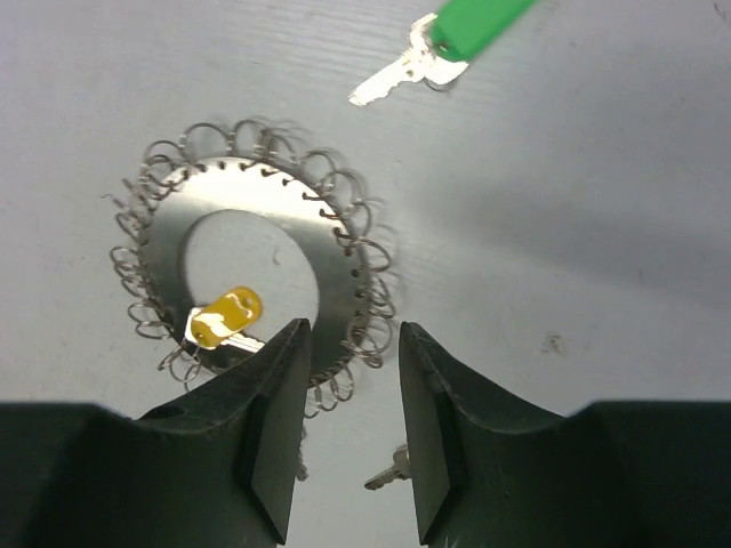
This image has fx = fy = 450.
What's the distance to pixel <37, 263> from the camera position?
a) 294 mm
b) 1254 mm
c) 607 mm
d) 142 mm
a
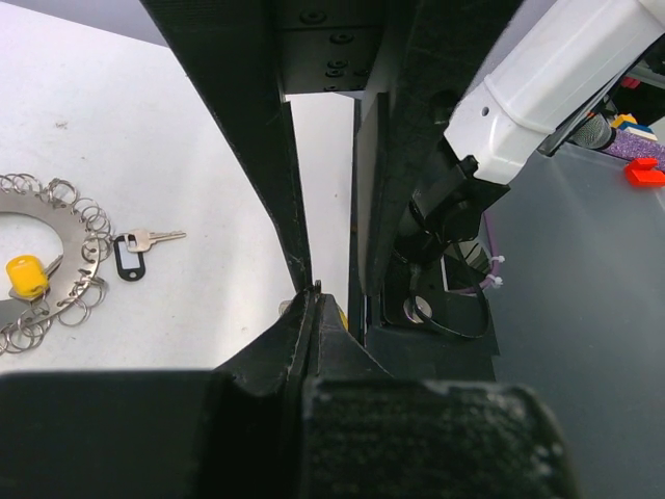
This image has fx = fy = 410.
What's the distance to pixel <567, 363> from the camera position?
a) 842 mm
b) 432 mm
b
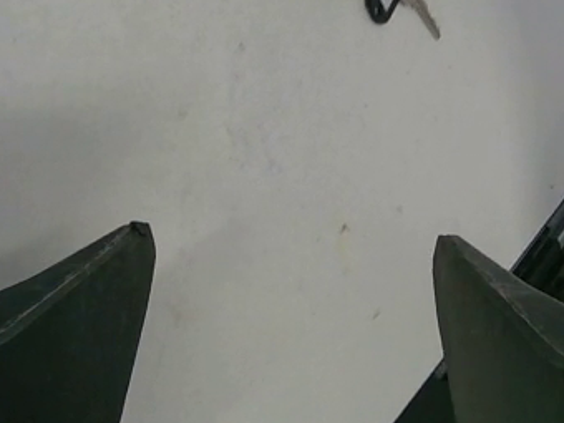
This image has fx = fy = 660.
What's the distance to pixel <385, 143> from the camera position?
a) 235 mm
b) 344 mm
b
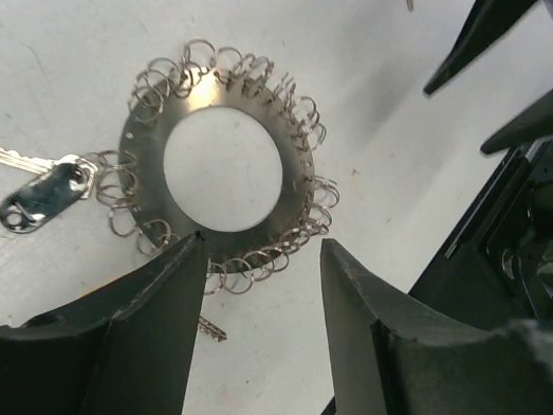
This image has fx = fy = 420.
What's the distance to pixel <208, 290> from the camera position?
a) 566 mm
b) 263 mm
b
